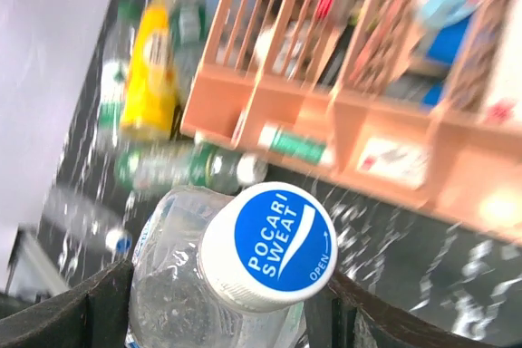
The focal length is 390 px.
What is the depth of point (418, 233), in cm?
34.3
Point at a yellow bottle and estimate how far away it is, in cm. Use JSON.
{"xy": [151, 91], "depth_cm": 50.6}
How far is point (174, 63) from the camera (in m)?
0.478
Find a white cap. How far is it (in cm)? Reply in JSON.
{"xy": [268, 242], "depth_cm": 8.9}
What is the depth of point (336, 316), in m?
0.100
